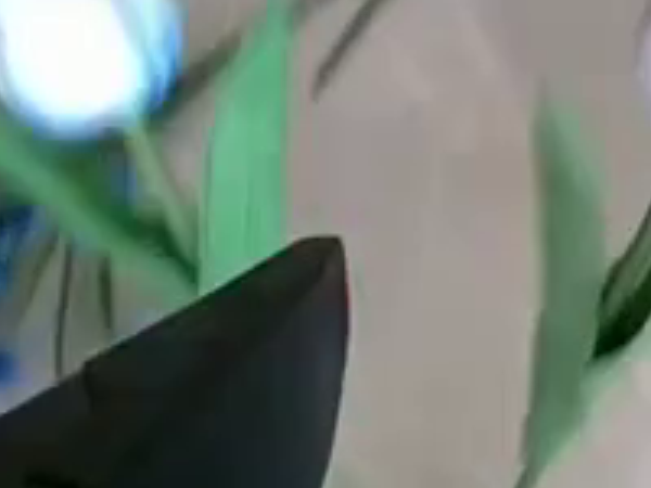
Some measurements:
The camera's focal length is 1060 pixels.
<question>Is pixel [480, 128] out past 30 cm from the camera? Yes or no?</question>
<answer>yes</answer>
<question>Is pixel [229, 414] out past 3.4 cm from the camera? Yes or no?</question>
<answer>yes</answer>
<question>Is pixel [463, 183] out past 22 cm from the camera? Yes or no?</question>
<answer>yes</answer>
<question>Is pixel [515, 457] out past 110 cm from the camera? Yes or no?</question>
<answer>no</answer>
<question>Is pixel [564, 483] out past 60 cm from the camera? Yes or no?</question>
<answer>no</answer>
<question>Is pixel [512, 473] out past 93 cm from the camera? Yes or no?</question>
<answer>no</answer>
